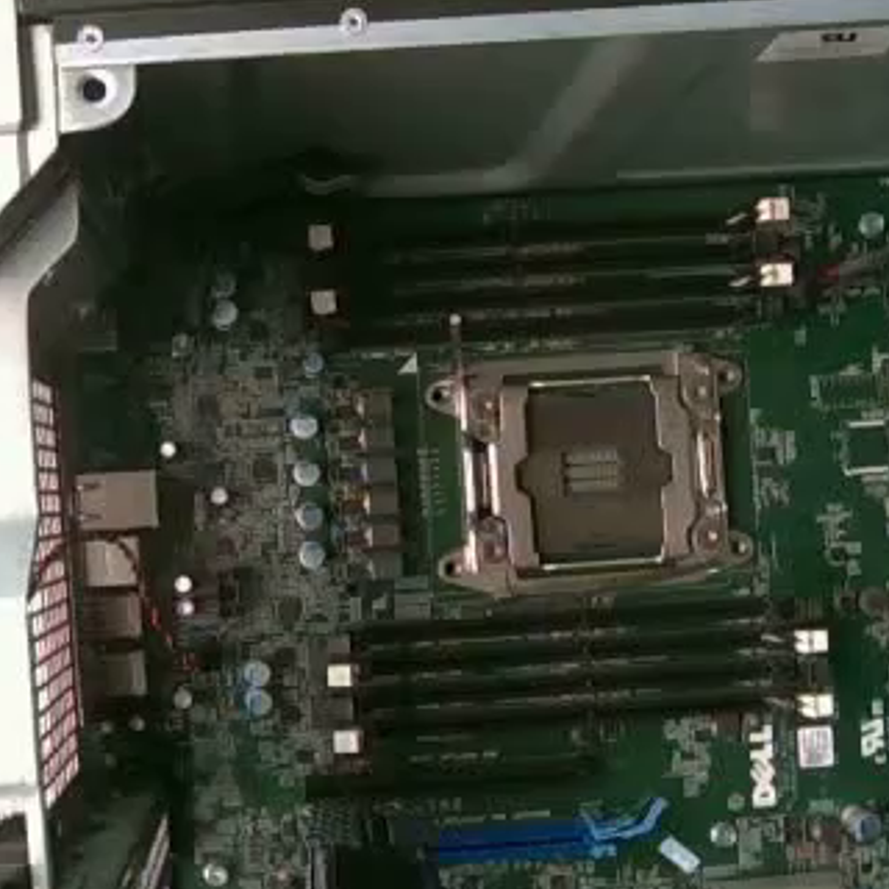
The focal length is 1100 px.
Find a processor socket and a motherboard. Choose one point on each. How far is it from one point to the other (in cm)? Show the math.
Processor socket: at (593, 462), depth ≈ 35.3 cm
Motherboard: at (562, 548), depth ≈ 35.2 cm
Gap in the image plane ≈ 2.9 cm
Depth gap = 35.3 − 35.2 = 0.1 cm
Straight-line distance = √(gap in the image plane² + depth gap²) = √(2.9² + 0.1²) = 2.9 cm
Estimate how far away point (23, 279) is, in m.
0.22
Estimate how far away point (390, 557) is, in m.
0.35
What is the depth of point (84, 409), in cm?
34.4
